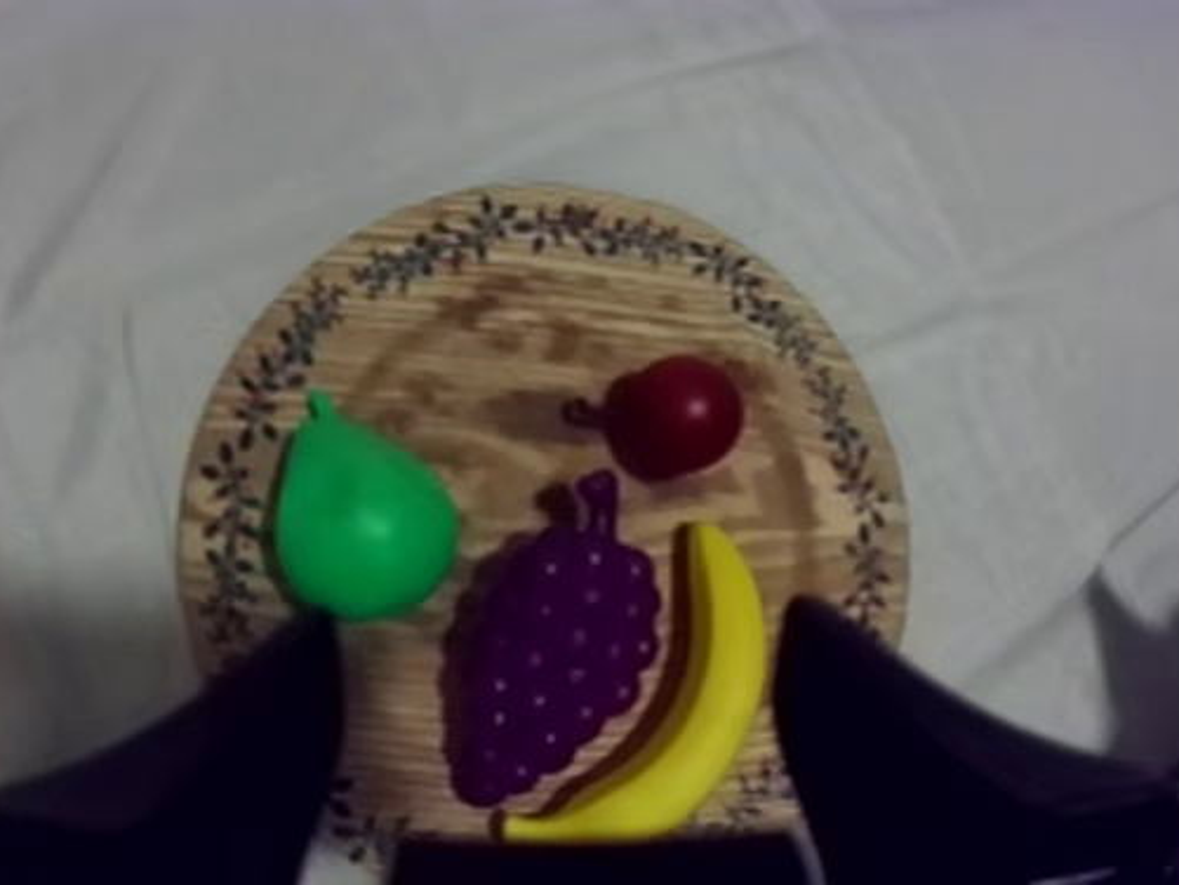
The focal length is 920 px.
Width-wise, the pear at pixel (358, 518) comes in at 7 cm.
Taking depth into account, the pear at pixel (358, 518) and the grapes at pixel (556, 662) are 9 cm apart.
From the lens, the pear at pixel (358, 518) is about 32 cm away.
The grapes at pixel (556, 662) sits 33 cm from the camera.
